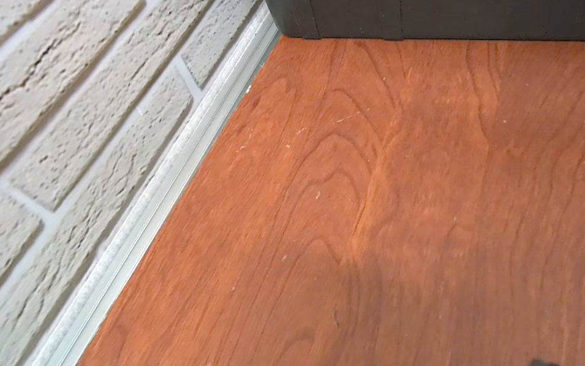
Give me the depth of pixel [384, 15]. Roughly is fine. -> 30 centimetres
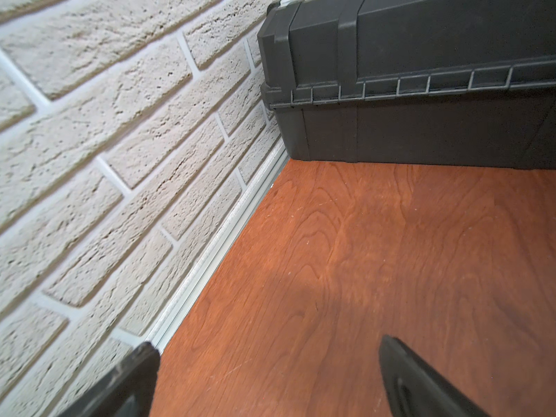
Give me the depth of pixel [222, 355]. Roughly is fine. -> 23 centimetres
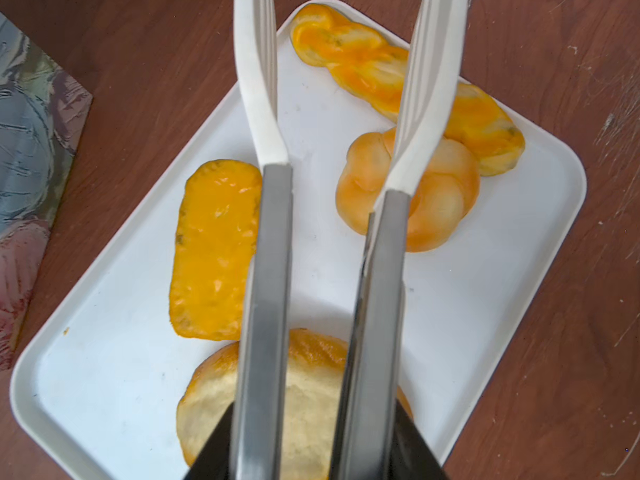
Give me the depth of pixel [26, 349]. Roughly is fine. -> 24 centimetres
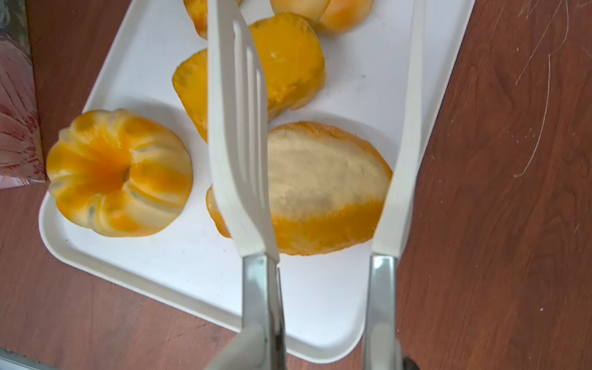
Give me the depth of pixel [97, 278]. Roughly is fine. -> 27 centimetres
